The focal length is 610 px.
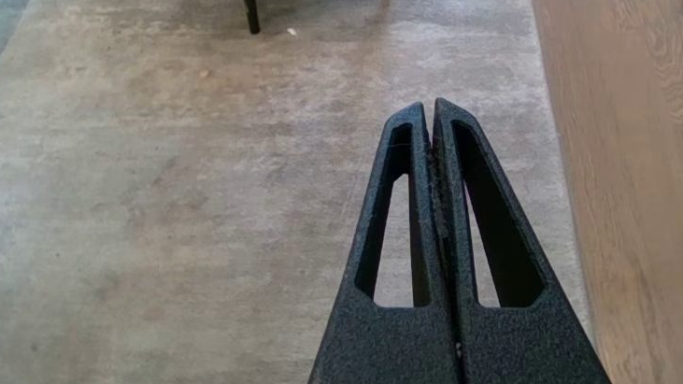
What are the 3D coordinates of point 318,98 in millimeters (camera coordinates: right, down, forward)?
(-55, -225, 1454)

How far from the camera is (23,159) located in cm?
143.8

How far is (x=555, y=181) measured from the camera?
49.41 inches

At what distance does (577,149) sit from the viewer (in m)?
1.301

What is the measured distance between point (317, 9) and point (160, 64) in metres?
0.442

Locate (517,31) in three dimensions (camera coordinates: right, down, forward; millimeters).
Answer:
(457, -417, 1523)

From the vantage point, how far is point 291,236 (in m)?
1.250

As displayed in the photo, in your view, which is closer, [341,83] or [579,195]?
[579,195]

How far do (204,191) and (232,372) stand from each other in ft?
1.335

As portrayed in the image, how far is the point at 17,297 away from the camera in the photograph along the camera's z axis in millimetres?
1236

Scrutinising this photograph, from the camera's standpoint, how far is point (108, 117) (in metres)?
1.488

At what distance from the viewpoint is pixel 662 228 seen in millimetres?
1177

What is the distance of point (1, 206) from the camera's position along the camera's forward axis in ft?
4.485

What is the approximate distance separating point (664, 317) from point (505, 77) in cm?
64.8

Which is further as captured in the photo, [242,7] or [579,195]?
[242,7]

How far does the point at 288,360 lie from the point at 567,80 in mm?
912

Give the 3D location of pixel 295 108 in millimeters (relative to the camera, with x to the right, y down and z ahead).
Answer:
(-108, -198, 1441)

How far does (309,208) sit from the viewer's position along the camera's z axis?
128.2cm

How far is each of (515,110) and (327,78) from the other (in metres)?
0.461

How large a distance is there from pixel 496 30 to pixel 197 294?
3.205 ft
